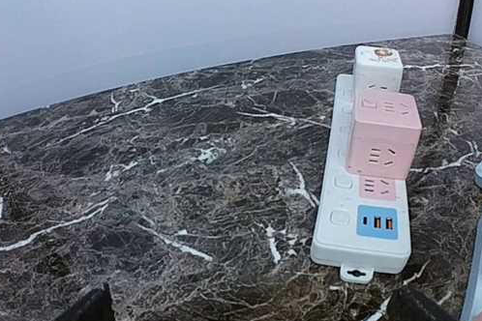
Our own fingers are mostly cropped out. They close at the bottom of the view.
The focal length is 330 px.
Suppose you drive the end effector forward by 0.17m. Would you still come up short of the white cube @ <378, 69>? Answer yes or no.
Yes.
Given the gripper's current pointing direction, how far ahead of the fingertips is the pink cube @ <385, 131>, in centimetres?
Something like 17.7cm.
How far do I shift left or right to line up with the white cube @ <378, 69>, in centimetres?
14.6cm right, more or less.
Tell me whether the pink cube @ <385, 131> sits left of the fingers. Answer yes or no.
No.
